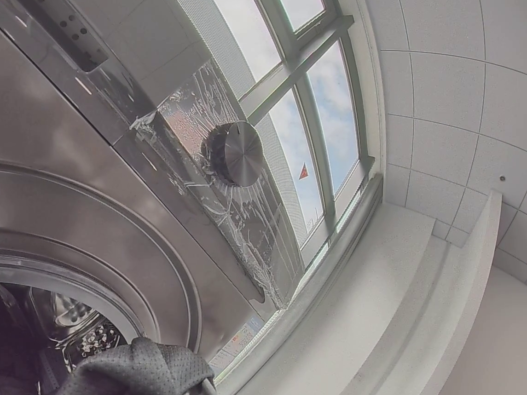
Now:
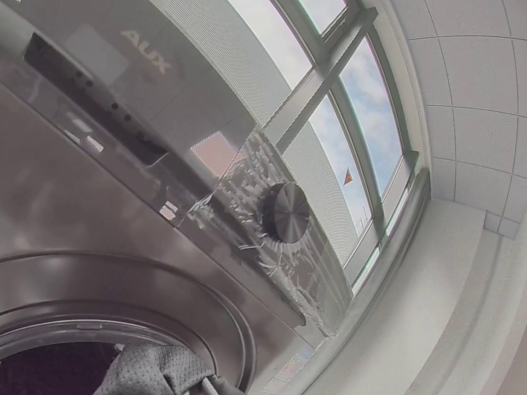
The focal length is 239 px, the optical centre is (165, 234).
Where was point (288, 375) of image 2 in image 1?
[237, 347]
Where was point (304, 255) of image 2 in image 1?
[256, 209]
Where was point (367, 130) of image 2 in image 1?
[326, 130]
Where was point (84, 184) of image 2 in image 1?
[18, 86]
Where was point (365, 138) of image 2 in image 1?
[323, 137]
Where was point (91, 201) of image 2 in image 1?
[23, 106]
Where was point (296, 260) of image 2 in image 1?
[247, 213]
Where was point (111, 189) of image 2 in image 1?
[47, 95]
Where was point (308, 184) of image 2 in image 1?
hidden
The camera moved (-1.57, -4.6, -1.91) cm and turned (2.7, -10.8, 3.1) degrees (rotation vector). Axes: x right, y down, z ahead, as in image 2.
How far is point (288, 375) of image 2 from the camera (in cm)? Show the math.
Same point in image 1: (237, 347)
Lens distortion: too large to triangulate
Depth by eye ≈ 34.2 cm
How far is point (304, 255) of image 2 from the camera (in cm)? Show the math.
Same point in image 1: (256, 209)
Lens distortion: too large to triangulate
Depth by eye ≈ 25.0 cm
